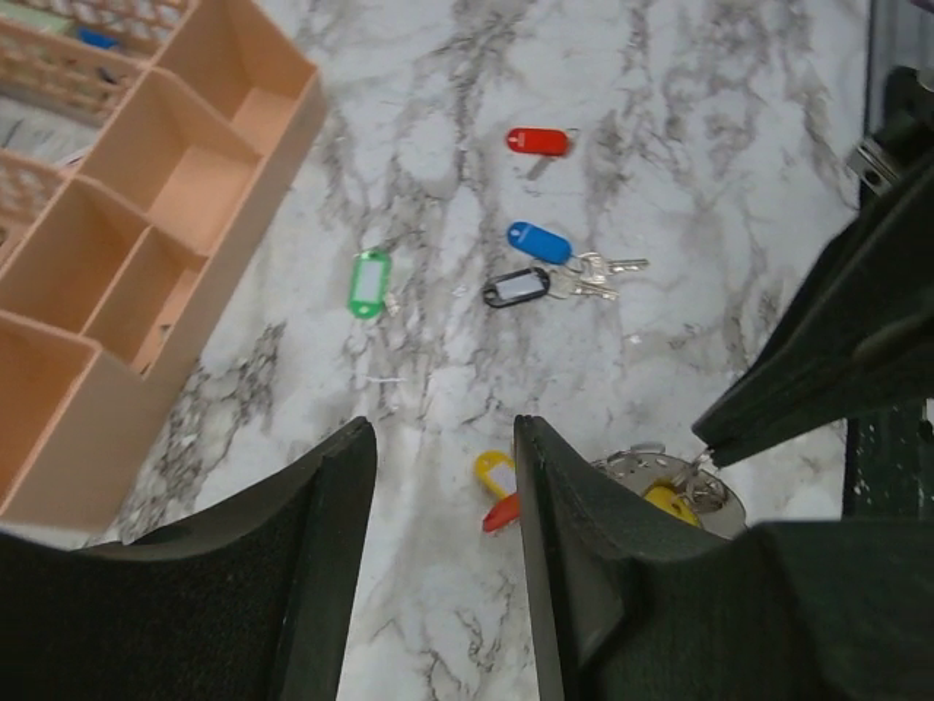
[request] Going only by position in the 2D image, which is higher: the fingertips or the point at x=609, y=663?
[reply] The fingertips.
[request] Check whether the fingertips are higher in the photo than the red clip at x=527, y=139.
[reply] No.
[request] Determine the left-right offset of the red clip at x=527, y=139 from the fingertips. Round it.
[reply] Right 0.05 metres.
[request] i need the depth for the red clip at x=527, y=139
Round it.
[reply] 0.43 metres.
